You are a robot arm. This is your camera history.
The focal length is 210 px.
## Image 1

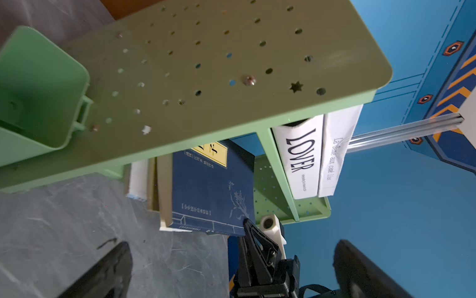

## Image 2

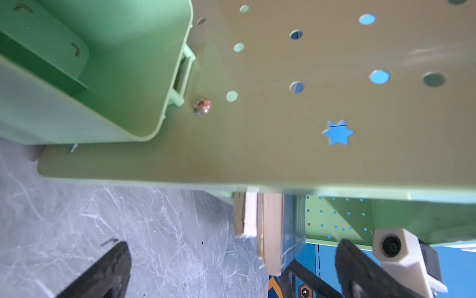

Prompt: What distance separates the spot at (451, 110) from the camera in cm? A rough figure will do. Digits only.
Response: 7

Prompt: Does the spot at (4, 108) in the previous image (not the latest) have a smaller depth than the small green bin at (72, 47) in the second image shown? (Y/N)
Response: N

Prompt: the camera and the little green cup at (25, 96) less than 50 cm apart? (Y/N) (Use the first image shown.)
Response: Y

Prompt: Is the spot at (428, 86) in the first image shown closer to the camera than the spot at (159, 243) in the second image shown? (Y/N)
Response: N

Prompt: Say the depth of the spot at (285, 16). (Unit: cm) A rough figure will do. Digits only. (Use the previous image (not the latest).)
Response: 17

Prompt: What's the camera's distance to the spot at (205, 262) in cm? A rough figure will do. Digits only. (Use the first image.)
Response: 61

